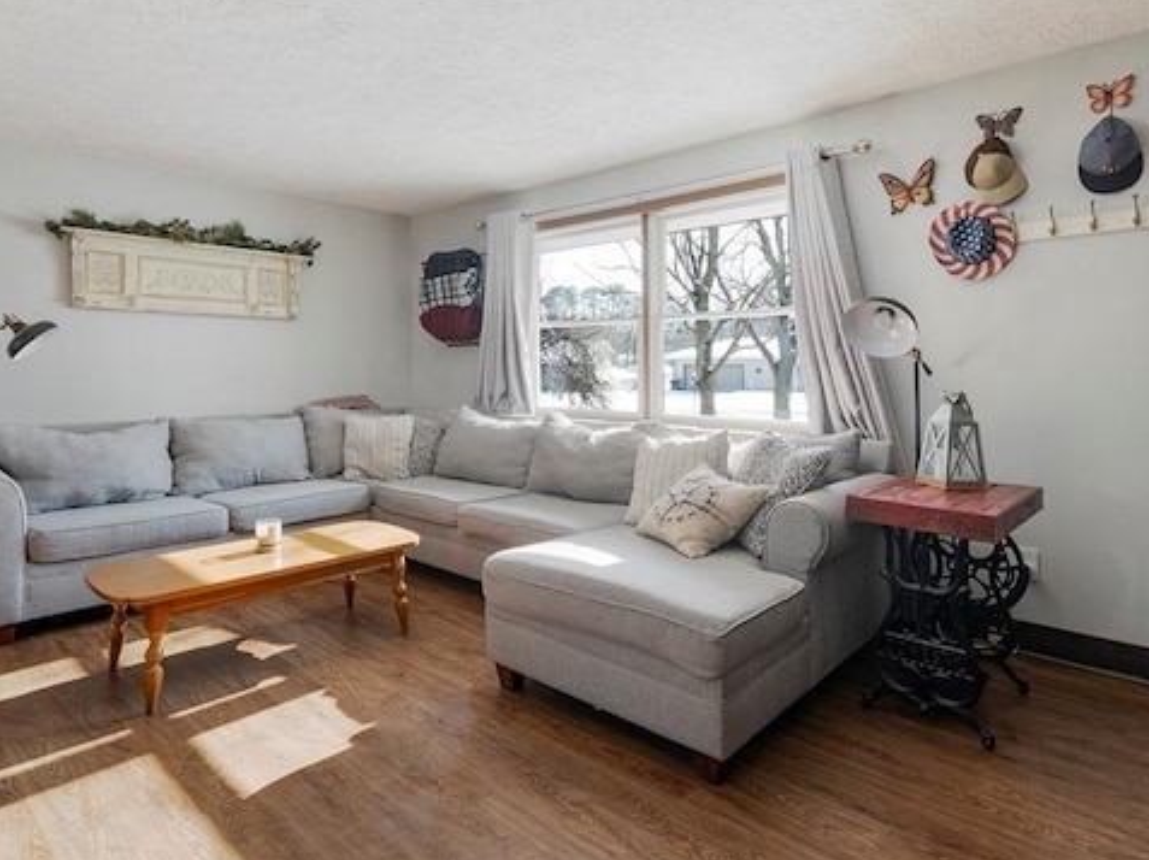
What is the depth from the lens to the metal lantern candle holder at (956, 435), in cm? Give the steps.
Edges: (953, 391), (952, 489)
True size across the view ≈ 33.9 cm
Size in pixels = sqrt((953 - 952)^2 + (489 - 391)^2) = 98 px
Focal length ≈ 710 px
Distance = focal length * true size / size in pixels = 710 * 33.9 / 98 = 245.6 cm
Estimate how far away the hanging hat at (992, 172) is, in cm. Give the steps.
Edges: (978, 144), (1008, 203)
True size across the view ≈ 26.3 cm
Size in pixels = sqrt((1008 - 978)^2 + (203 - 144)^2) = 66 px
Distance = focal length * true size / size in pixels = 710 * 26.3 / 66 = 282.9 cm
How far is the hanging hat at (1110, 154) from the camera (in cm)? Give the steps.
Edges: (1110, 113), (1110, 194)
True size across the view ≈ 29.0 cm
Size in pixels = 194 - 113 = 81 px
Distance = focal length * true size / size in pixels = 710 * 29.0 / 81 = 254.2 cm
